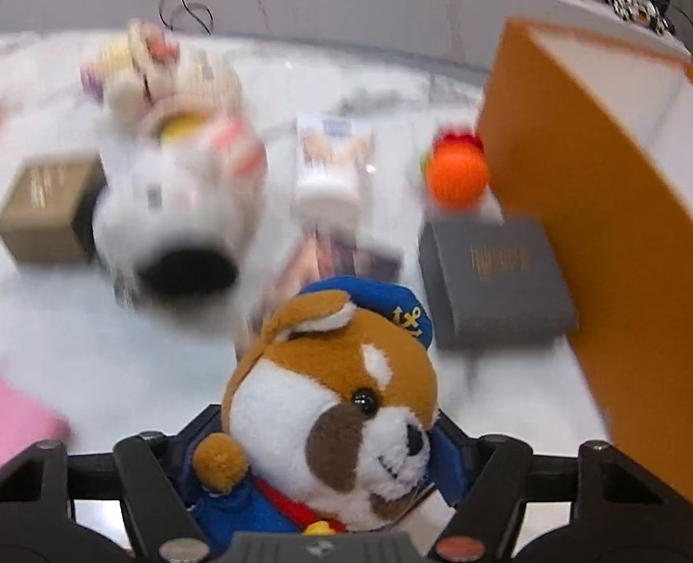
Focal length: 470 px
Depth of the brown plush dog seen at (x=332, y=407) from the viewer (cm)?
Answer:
The camera is 10.4 cm from the brown plush dog seen at (x=332, y=407).
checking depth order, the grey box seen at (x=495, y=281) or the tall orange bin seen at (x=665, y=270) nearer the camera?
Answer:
The closer one is the tall orange bin.
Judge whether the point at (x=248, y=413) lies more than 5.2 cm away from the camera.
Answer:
Yep.
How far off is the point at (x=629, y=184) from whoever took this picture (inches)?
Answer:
Looks like 7.4 in.
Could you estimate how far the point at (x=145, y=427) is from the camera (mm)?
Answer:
Around 203 mm.
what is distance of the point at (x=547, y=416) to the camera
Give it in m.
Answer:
It's 0.226 m away.
